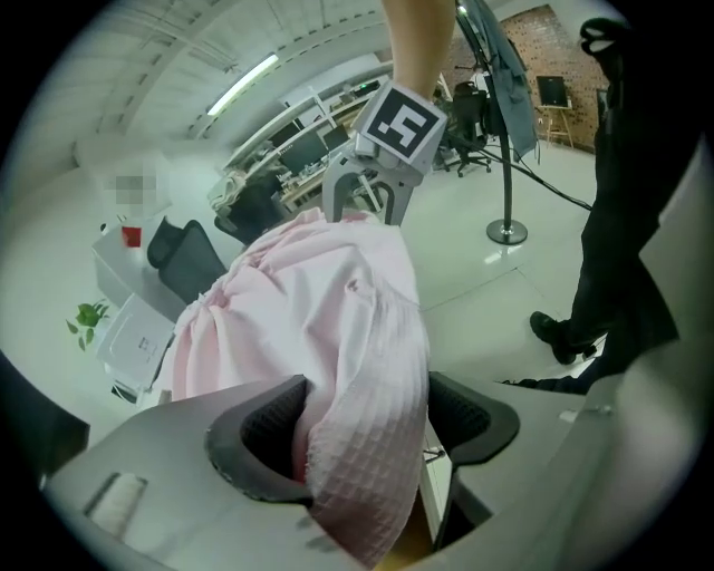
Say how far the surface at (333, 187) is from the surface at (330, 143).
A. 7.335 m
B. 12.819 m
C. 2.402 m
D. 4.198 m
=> C.
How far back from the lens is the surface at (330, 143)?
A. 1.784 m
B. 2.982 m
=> A.
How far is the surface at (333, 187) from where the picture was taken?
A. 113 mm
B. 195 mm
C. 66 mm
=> B.
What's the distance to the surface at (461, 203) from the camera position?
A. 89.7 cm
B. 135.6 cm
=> B.
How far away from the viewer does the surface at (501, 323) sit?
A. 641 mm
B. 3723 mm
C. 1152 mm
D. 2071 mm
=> A.
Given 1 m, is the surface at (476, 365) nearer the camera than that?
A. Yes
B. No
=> A.
